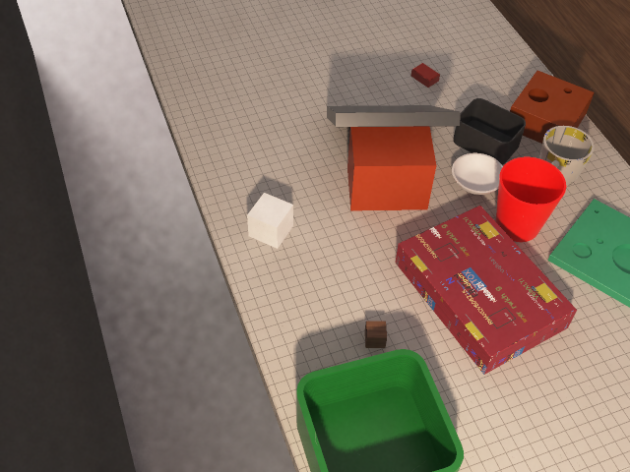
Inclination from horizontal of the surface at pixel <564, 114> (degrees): 0
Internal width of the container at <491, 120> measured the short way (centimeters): 6.2
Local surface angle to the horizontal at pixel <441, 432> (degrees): 90
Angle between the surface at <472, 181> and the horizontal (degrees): 0
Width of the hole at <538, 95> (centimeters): 3.1
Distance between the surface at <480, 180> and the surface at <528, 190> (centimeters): 8.0
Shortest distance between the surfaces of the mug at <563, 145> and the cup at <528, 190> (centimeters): 2.7
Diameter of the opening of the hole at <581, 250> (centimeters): 2.6
